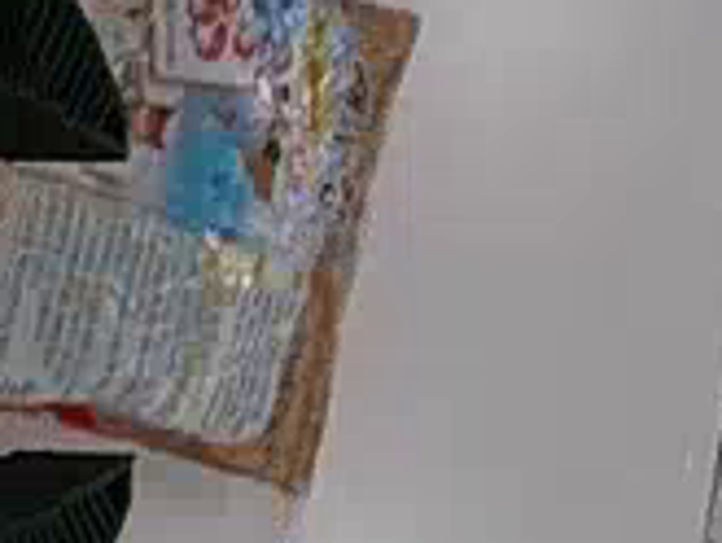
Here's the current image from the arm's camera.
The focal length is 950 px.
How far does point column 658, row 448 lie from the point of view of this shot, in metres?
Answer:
0.457 m
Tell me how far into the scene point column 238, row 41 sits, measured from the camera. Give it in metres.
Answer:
0.292 m
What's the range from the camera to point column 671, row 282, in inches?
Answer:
18.0 in
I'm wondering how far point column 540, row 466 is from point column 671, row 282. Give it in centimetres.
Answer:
11.6 cm
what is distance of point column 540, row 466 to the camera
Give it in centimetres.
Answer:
41.8 cm
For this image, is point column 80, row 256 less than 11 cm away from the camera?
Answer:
no
